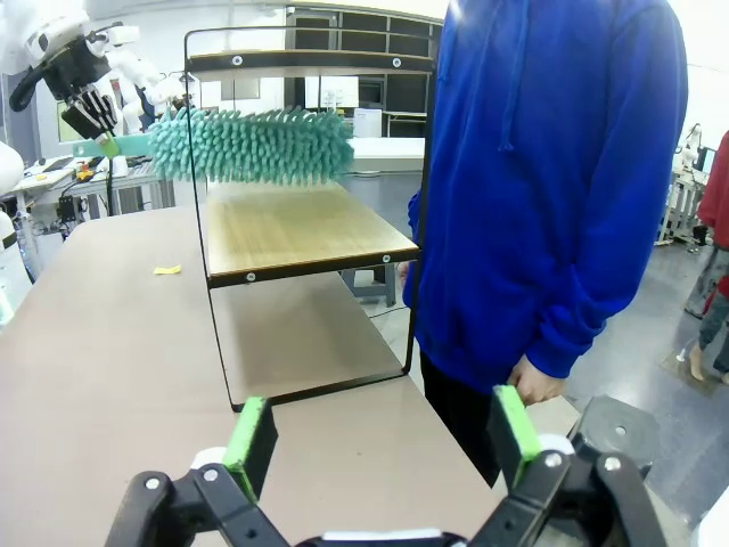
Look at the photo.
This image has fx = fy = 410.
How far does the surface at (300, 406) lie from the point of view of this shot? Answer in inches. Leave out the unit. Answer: 16.8
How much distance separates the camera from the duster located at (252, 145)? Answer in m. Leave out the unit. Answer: 0.514
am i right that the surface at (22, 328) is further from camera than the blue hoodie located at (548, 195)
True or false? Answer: true
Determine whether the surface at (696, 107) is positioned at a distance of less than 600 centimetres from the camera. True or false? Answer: true
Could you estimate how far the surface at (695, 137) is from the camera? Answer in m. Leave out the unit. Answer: 3.305
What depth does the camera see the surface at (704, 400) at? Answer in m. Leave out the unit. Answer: 1.501
